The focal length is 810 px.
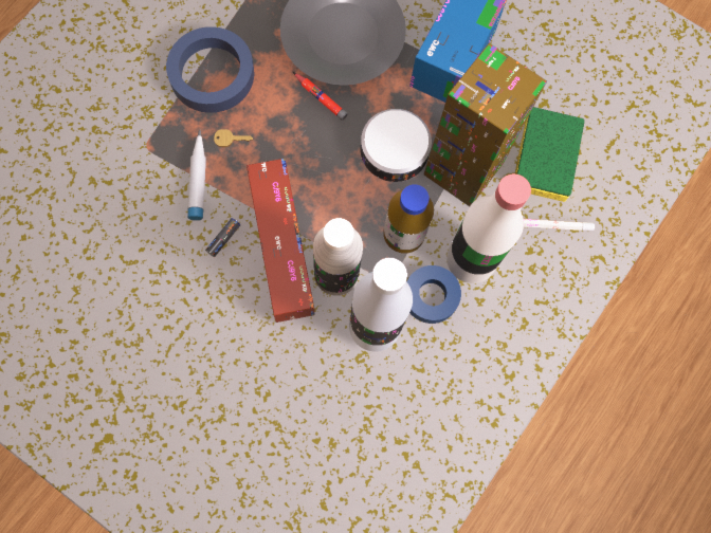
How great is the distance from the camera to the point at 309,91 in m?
1.024

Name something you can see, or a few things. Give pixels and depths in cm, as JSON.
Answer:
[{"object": "box", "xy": [481, 123], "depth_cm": 80.9}, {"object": "bottle", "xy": [408, 219], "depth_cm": 88.4}, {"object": "plate", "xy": [343, 38], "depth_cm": 104.9}]

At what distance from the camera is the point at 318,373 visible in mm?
935

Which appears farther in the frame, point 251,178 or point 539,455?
point 539,455

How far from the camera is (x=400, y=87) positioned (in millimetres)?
1038

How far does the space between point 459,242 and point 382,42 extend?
0.314 m

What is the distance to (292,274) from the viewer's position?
924mm

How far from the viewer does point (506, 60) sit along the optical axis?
2.675ft

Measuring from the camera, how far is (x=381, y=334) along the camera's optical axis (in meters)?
0.846

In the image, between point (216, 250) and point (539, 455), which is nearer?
point (216, 250)

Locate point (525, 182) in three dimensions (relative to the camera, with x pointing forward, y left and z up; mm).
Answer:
(759, -157, 78)

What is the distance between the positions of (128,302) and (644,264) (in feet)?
4.301

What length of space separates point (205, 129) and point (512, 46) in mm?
409

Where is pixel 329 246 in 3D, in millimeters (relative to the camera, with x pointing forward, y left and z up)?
(822, 26, 20)

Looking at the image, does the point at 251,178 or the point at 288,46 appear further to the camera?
the point at 288,46

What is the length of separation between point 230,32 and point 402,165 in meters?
0.281

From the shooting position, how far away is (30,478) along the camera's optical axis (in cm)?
169.9

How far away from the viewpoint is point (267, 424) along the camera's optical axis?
3.010 feet
